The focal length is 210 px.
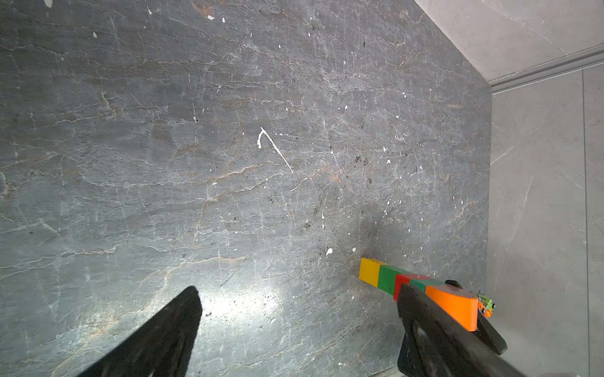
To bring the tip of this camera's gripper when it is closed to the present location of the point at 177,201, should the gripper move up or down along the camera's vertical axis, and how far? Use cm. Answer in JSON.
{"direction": "up", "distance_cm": 3.0}

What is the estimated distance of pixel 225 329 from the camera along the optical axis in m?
0.239

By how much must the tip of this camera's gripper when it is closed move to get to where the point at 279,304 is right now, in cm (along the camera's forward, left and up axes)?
(18.0, 2.8, -10.0)

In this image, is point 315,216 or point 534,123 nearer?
point 315,216

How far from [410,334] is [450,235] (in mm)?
546

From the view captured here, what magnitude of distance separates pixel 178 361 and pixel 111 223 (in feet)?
0.558

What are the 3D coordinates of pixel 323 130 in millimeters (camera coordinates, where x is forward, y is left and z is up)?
(320, -33, 71)

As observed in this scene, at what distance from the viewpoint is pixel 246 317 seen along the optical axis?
25.2 cm

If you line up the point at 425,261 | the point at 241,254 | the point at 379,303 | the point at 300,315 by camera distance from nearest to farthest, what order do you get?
the point at 241,254, the point at 300,315, the point at 379,303, the point at 425,261

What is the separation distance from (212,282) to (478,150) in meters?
0.758

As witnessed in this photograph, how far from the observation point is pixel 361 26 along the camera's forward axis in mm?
369

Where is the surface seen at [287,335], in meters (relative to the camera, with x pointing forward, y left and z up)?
(0.280, 0.019, -0.192)

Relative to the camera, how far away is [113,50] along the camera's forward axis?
0.194 m

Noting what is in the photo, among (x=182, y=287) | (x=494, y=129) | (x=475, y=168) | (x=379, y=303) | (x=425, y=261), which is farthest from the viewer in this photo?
(x=494, y=129)

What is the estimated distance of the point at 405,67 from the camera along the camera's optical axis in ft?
1.431

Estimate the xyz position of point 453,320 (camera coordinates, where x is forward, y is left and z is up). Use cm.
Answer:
(7.4, -5.4, -4.6)

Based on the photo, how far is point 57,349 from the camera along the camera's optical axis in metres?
0.172

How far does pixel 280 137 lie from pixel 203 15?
0.151 metres

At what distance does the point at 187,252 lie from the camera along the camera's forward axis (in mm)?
221

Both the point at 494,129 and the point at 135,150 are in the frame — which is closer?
the point at 135,150

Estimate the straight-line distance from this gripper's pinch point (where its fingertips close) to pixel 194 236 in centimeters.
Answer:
17.3

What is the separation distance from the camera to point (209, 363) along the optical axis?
230 mm

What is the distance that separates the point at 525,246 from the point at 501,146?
29.0 centimetres

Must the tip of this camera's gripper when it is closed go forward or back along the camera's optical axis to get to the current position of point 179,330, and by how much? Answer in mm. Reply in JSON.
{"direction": "back", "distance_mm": 18}

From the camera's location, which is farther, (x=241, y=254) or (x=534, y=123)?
(x=534, y=123)

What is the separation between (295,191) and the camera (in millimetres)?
292

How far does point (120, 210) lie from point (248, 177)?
4.84 inches
